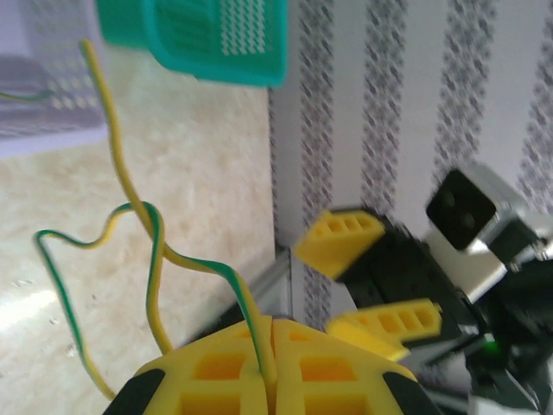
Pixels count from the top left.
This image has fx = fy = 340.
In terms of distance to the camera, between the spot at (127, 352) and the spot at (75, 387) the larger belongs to the spot at (127, 352).
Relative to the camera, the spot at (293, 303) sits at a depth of 34 in.
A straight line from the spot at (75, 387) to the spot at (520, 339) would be 17 in long.
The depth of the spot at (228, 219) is 23 in.
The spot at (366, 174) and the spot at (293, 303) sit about 15 in from each other.
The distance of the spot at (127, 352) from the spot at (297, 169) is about 20 in.
